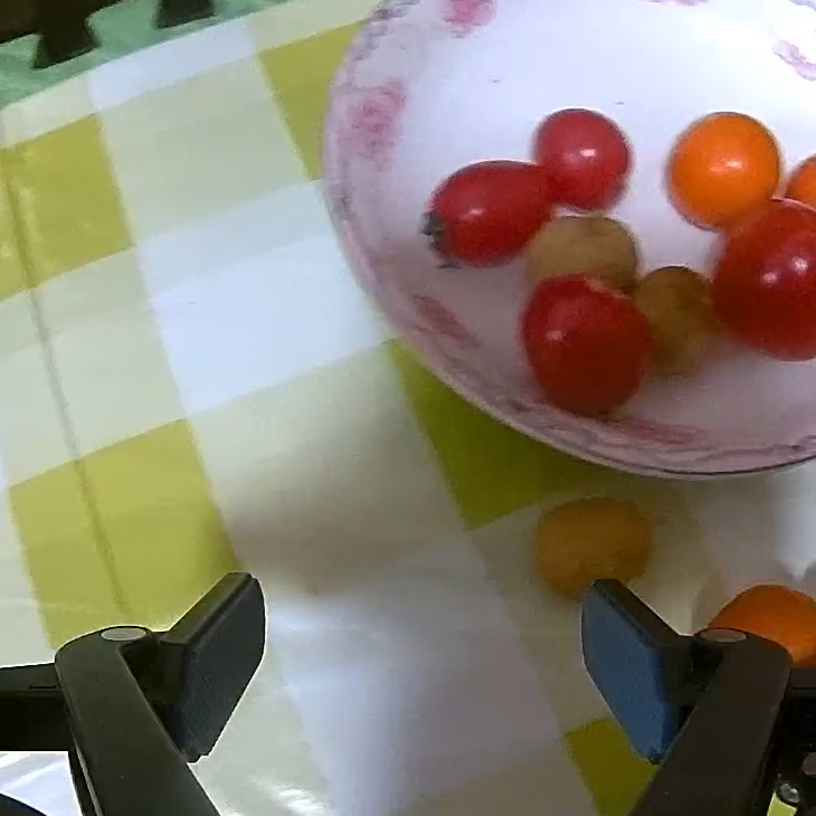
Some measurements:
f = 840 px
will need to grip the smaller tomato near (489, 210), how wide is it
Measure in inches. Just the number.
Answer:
1.3
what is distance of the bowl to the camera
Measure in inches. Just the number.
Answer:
10.0
